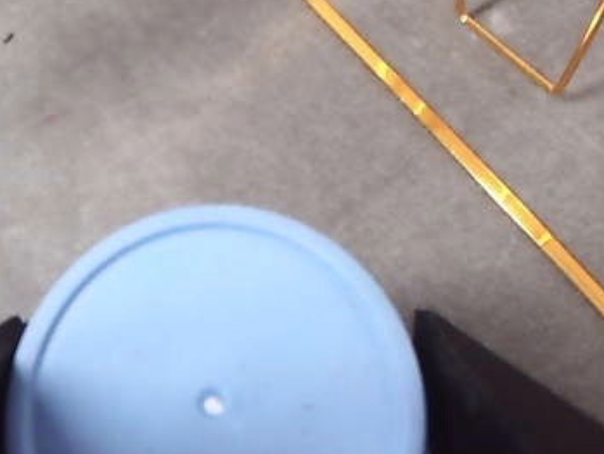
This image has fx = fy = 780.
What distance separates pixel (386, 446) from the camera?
About 10.3 centimeters.
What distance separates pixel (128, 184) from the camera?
About 27.6 centimeters.
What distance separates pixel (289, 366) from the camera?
About 10.8 centimeters.
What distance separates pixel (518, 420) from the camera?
About 9.3 centimeters.
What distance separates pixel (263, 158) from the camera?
About 27.6 centimeters.
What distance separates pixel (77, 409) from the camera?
About 10.5 centimeters.
